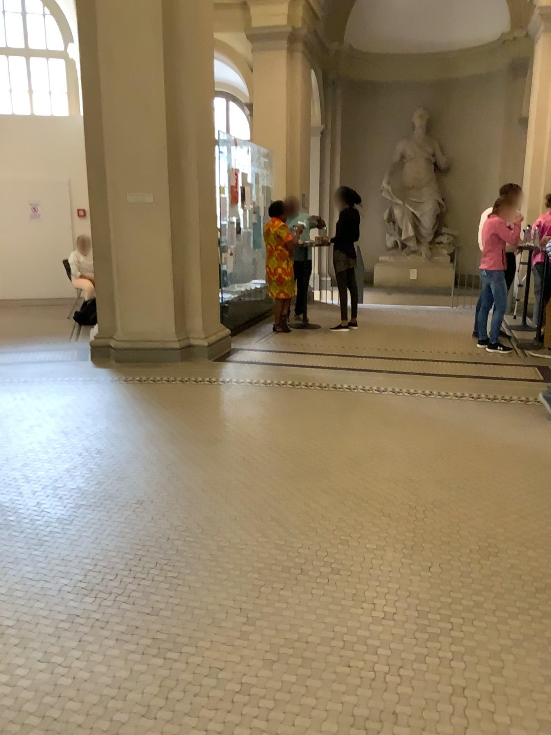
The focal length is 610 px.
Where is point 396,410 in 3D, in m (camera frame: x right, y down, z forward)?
(0.88, 0.33, 4.52)

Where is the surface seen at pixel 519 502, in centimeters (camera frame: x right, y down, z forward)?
(122, 69, 308)

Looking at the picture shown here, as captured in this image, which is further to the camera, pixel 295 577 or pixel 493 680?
pixel 295 577

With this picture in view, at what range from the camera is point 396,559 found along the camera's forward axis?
2562mm

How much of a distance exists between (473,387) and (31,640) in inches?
149

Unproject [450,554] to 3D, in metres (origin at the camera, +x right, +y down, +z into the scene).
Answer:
(0.74, 0.80, 2.61)

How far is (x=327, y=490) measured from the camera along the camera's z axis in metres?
3.22

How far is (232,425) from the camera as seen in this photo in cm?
424

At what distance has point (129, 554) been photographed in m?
2.60

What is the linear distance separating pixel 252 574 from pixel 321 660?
0.55 m

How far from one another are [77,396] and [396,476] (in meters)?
2.72

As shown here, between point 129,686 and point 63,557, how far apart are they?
0.86 meters

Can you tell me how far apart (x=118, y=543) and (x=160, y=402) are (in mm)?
2118

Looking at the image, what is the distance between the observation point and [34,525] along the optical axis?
2.86 m

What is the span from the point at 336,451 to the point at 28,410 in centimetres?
234

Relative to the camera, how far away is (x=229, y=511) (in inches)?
118

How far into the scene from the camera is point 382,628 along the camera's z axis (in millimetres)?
2129

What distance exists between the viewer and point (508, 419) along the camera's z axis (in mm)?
4344

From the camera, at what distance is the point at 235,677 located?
190cm
